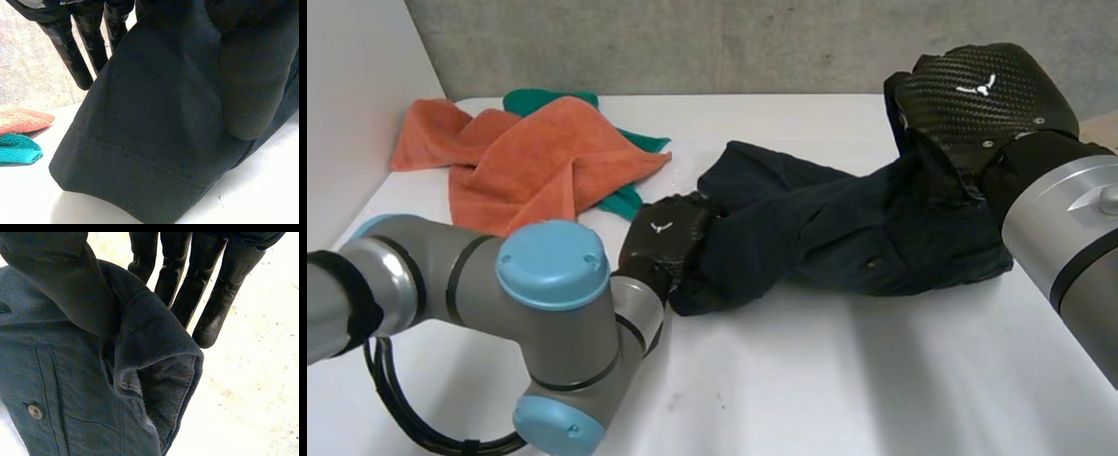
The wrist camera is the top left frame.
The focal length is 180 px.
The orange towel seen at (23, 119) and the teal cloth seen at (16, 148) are 6.1 cm apart.
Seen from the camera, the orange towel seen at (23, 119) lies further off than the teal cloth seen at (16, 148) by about 4.5 cm.
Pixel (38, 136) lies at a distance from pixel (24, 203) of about 17.4 cm.
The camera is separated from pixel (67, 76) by 57.7 cm.
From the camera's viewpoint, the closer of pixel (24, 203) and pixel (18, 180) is pixel (24, 203).
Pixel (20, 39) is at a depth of 50.1 cm.
